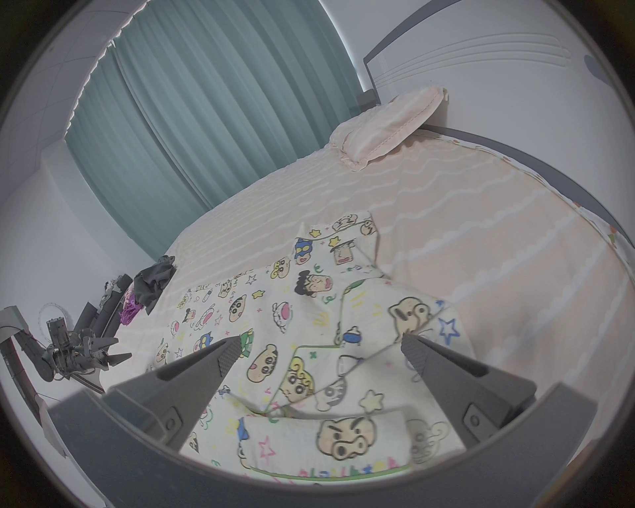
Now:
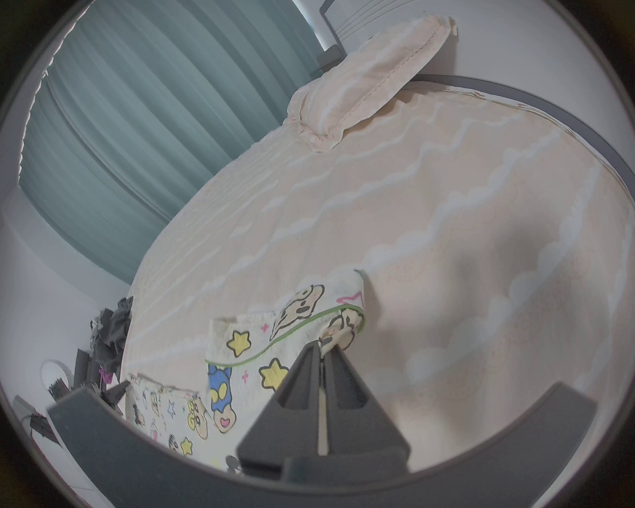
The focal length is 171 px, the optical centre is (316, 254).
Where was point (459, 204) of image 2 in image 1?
[407, 192]
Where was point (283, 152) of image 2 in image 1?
[329, 168]
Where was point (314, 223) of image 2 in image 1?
[350, 198]
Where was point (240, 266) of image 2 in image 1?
[309, 215]
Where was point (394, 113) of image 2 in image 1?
[399, 153]
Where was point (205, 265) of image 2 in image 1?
[278, 219]
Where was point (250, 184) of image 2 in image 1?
[306, 183]
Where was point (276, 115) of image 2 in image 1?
[318, 137]
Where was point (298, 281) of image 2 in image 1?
[342, 215]
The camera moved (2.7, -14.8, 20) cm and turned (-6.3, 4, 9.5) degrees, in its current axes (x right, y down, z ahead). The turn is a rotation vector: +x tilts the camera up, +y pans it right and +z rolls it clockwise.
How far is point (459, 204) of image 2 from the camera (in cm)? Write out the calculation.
Match in image 1: (407, 192)
Lens distortion: too large to triangulate
Depth ≈ 10.5 cm
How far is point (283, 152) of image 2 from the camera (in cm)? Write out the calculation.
Match in image 1: (329, 168)
Lens distortion: too large to triangulate
Depth ≈ 37.2 cm
